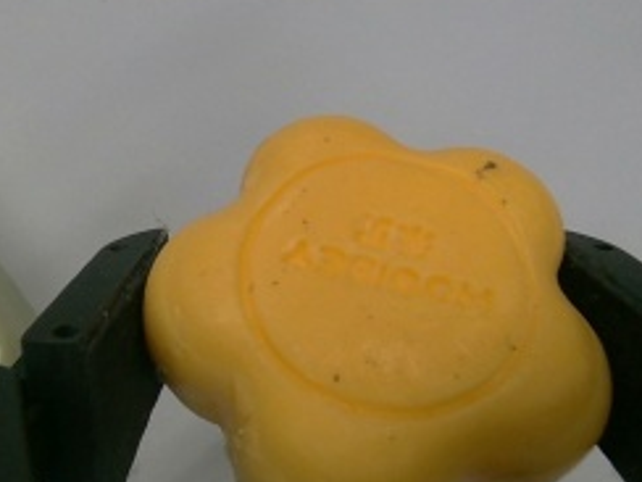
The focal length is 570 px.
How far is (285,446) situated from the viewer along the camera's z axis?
62 mm

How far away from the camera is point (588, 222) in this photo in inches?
7.25

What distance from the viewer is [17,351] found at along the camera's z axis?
13.6 cm

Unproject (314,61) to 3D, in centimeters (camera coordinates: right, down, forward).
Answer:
(-0.3, -6.4, 20.5)

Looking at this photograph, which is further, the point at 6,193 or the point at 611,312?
the point at 6,193

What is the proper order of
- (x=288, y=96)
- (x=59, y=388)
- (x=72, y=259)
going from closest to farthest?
(x=59, y=388), (x=72, y=259), (x=288, y=96)

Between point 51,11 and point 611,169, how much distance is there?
209 millimetres

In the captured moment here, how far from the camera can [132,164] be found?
18.8 centimetres

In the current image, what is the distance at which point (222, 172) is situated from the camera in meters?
0.19

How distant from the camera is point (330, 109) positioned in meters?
0.20

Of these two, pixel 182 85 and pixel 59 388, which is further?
pixel 182 85

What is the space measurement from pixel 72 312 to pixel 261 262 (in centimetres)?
2.5

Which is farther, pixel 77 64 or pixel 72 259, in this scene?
pixel 77 64

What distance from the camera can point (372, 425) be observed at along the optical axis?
6.2cm

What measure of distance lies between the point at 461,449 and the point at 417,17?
18.4cm

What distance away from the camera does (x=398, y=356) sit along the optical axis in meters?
0.07

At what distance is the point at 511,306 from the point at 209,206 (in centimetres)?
12.9

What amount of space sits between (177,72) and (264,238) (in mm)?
149

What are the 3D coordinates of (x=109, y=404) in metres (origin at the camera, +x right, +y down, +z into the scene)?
(-0.026, 0.020, 0.070)

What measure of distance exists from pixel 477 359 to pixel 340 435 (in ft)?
0.06

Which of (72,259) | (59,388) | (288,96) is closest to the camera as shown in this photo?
(59,388)

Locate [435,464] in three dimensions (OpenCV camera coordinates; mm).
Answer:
(12, 24, 63)

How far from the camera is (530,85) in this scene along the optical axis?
20.3cm
